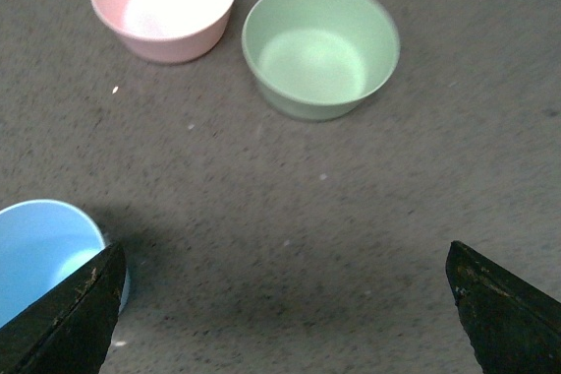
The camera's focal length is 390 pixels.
Is the blue cup near x=35, y=242 on the left or right of the gripper as seen in the photo? Answer: In this image, the blue cup near x=35, y=242 sits on the gripper's left.
Going 7.4 centimetres along the direction the fingers point: short of the blue cup near x=35, y=242 still? Answer: yep
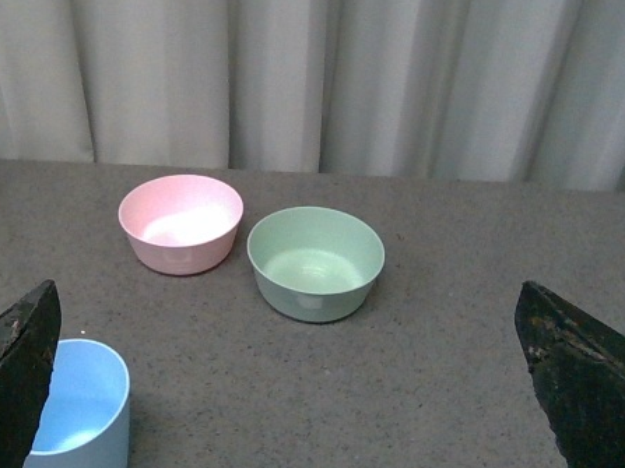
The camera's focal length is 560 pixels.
Is the blue cup near x=77, y=461 on the left or right of the gripper as seen in the photo? Answer: In this image, the blue cup near x=77, y=461 sits on the gripper's left.
Going 20 centimetres along the direction the fingers point: short of the blue cup near x=77, y=461 still? Answer: nope
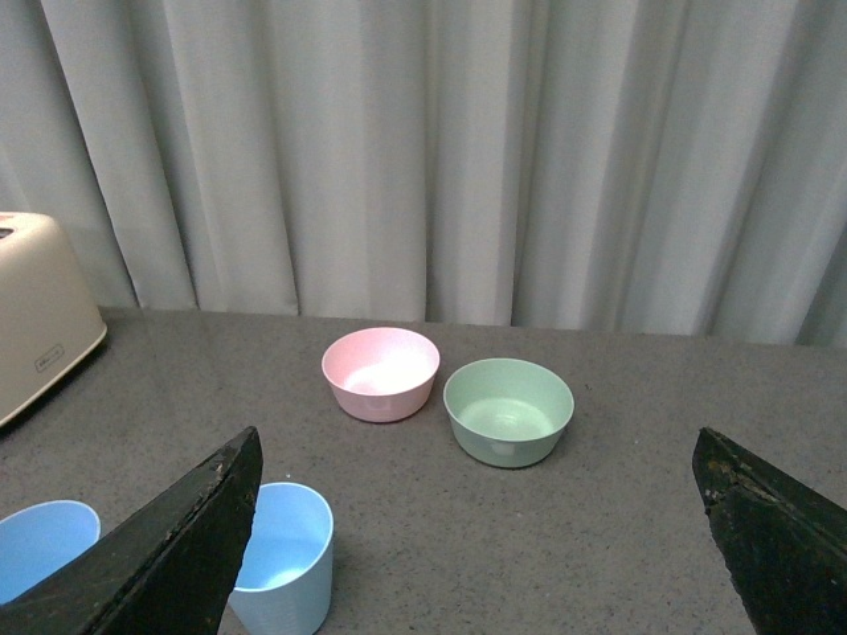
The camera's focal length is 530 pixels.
Is the blue cup near x=48, y=535 on the left or right of the gripper as seen in the photo? Answer: In this image, the blue cup near x=48, y=535 sits on the gripper's left.
Going 6 centimetres along the direction the fingers point: short of the blue cup near x=48, y=535 still? Answer: yep
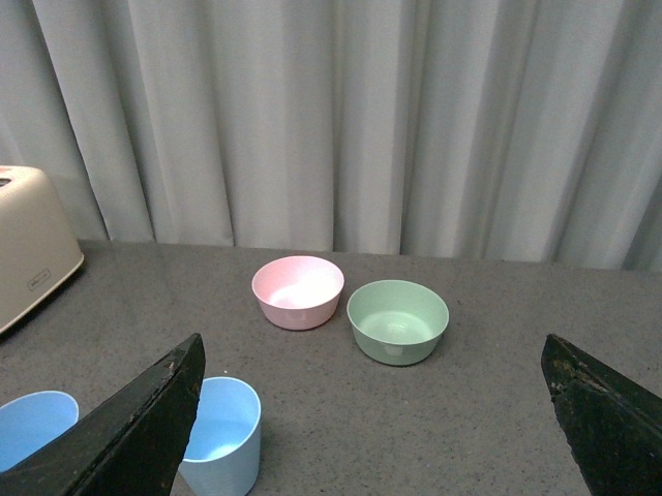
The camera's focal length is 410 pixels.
Is the blue cup near x=37, y=417 on the left or right of the gripper as seen in the photo? Answer: In this image, the blue cup near x=37, y=417 sits on the gripper's left.
Going 6.1 centimetres along the direction the fingers point: short of the blue cup near x=37, y=417 still? Answer: yep
